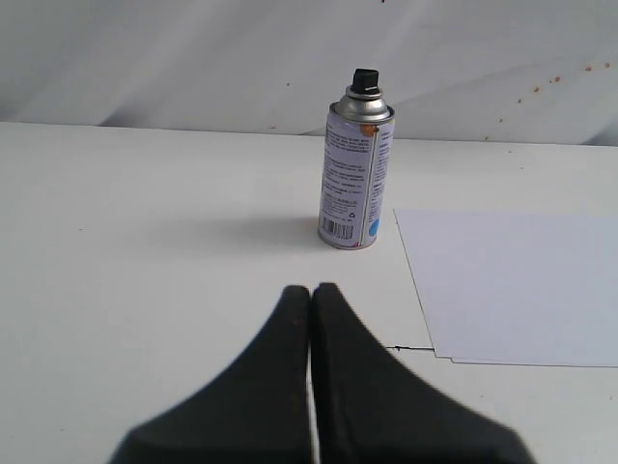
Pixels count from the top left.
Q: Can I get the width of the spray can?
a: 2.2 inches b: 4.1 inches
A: a
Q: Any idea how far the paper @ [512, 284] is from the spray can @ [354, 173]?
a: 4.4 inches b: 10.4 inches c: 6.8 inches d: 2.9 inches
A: c
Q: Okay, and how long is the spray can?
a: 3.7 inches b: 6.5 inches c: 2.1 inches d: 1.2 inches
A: b
